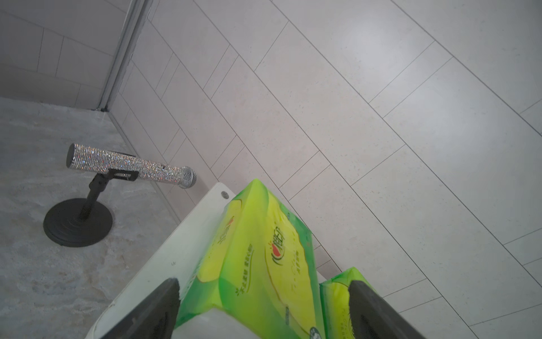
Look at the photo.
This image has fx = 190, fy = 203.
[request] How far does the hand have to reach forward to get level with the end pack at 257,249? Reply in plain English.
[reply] The remaining forward travel before the fingers are even with the end pack at 257,249 is 4.0 cm.
